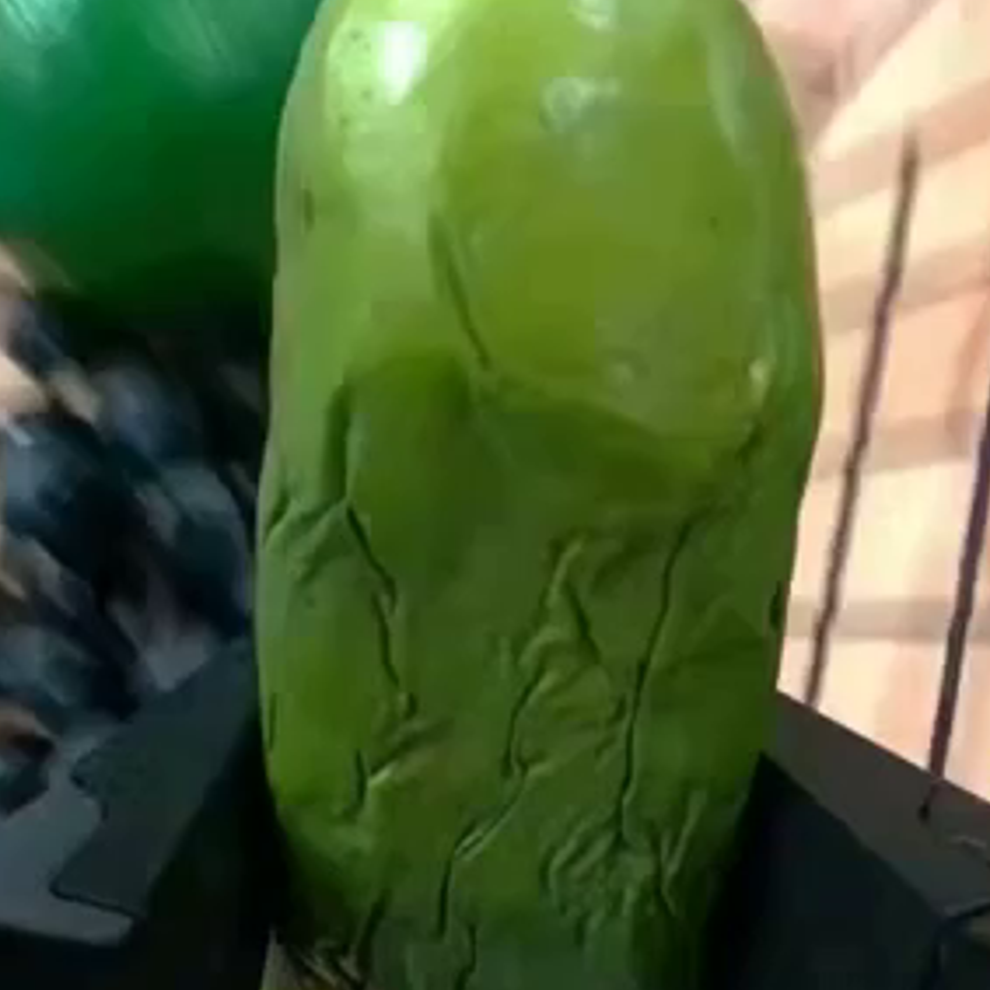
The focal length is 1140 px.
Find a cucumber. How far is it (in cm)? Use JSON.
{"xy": [547, 358], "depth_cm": 6.5}
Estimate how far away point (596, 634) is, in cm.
7.2
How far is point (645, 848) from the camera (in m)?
0.078
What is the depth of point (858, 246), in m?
0.237
